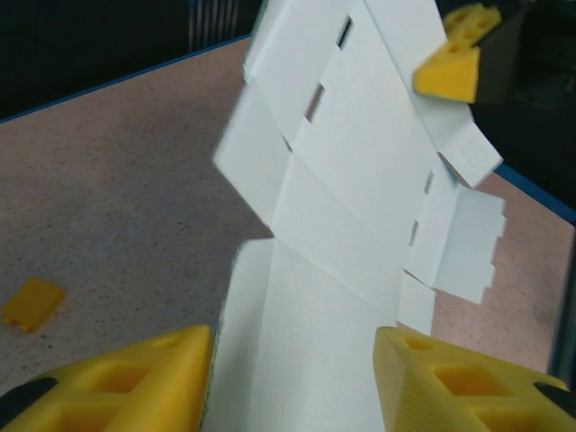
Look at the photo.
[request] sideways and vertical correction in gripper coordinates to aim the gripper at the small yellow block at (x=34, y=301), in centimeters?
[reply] Left: 23.3 centimeters, down: 13.9 centimeters.
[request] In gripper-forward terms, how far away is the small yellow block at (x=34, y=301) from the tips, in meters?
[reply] 0.171 meters.
